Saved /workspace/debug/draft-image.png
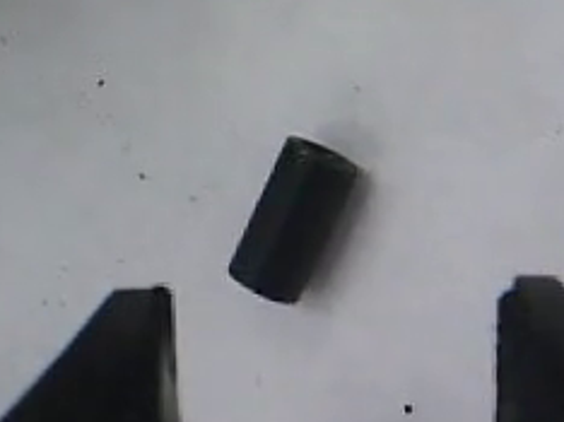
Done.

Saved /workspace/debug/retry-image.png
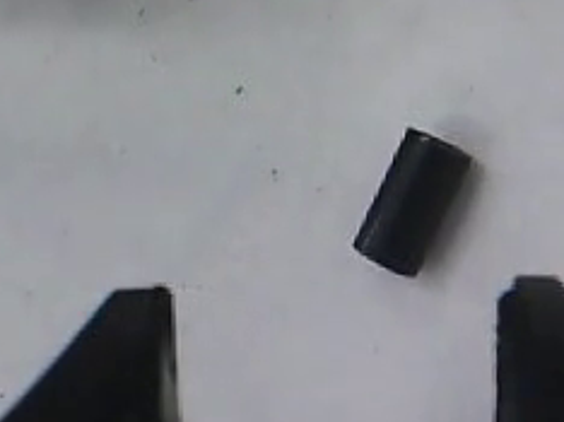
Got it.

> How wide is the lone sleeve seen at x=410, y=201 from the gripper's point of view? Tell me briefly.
I'd put it at 1.9 centimeters.
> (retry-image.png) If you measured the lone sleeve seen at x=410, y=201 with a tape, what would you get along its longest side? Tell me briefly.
I make the lone sleeve seen at x=410, y=201 about 3.5 centimeters.
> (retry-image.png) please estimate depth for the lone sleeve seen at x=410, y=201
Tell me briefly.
Somewhere near 29.1 centimeters.
